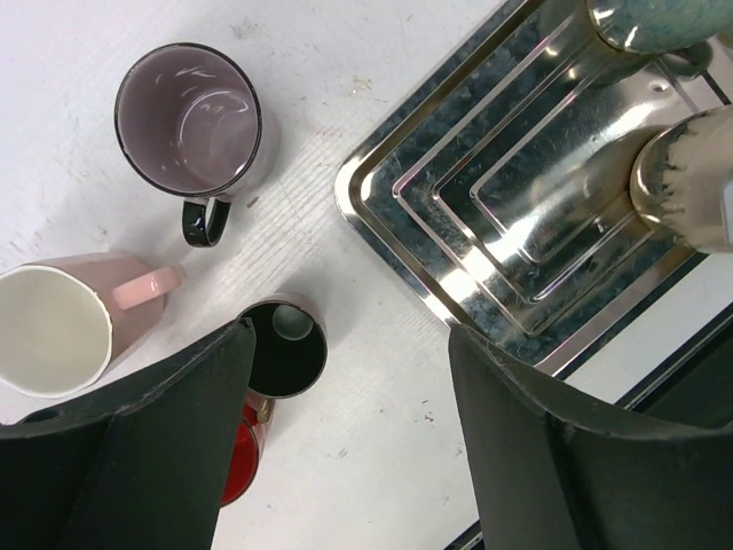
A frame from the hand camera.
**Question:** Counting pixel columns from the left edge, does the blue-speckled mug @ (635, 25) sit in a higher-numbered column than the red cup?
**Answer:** yes

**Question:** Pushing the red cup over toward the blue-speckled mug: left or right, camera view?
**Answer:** right

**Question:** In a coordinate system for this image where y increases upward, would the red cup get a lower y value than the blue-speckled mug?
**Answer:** yes

